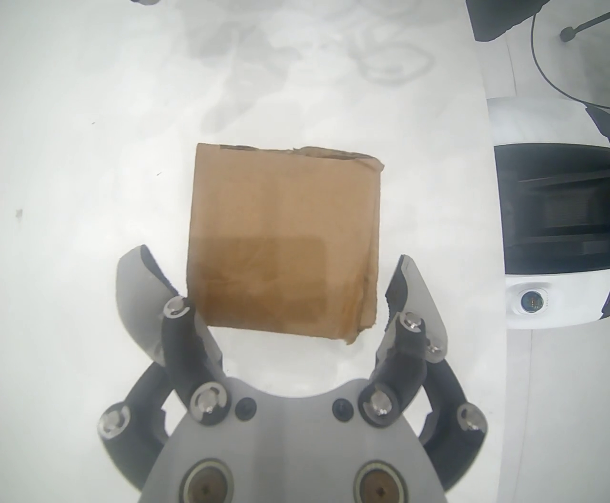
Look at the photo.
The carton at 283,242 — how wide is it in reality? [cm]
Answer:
8.3 centimeters
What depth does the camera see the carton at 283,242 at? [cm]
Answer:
9.8 centimeters
